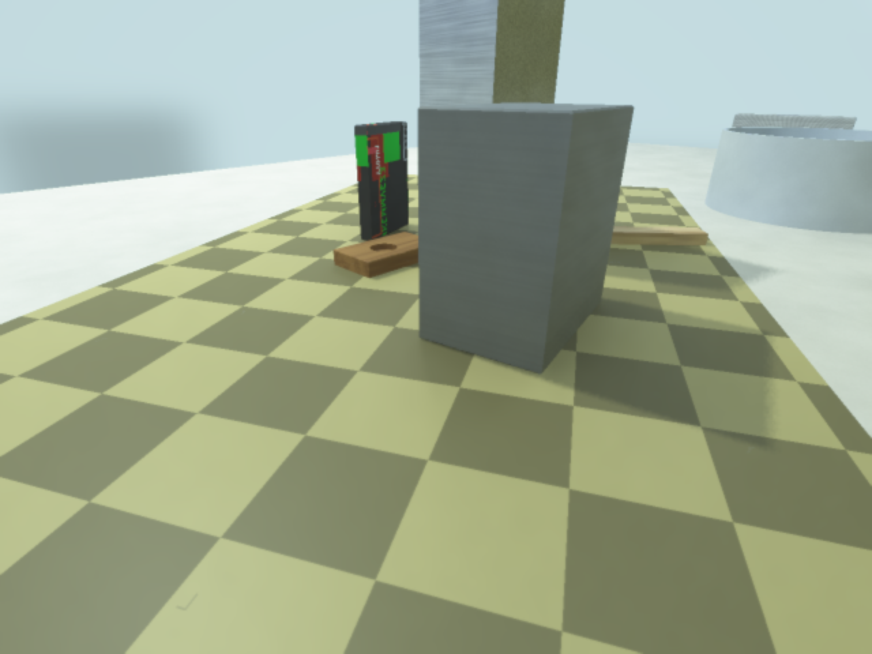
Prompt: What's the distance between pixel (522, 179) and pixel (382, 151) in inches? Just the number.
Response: 8.1

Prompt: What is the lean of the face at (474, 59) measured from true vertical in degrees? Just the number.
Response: 0

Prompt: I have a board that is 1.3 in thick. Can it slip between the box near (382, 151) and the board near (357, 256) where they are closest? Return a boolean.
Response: False

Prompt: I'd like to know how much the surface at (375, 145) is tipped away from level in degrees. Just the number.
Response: 90

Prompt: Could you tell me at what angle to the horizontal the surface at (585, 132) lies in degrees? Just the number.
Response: 90

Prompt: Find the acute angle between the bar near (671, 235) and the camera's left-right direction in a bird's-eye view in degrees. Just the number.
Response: 1

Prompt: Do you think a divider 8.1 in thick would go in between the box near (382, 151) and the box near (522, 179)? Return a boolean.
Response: False

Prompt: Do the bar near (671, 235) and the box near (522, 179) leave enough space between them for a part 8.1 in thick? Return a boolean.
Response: False

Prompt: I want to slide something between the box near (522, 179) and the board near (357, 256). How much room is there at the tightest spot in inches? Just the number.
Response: 2.3

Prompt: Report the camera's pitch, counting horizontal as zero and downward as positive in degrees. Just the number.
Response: 26

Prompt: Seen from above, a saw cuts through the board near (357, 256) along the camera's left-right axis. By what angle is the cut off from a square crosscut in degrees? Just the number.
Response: 44

